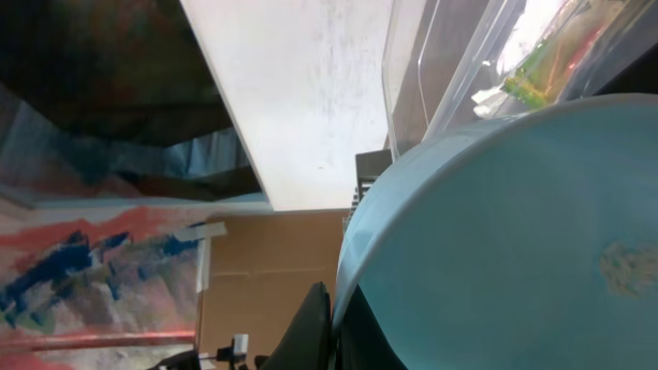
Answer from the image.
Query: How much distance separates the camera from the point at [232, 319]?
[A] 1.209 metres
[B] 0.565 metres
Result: [A]
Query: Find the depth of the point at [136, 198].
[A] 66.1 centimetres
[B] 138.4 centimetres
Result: [B]
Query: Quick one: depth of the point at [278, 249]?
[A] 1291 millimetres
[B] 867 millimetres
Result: [A]
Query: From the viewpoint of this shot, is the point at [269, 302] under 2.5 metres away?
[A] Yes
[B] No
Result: [A]
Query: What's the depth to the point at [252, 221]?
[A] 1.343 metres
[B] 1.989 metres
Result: [A]
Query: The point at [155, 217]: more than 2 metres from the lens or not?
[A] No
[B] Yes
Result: [A]
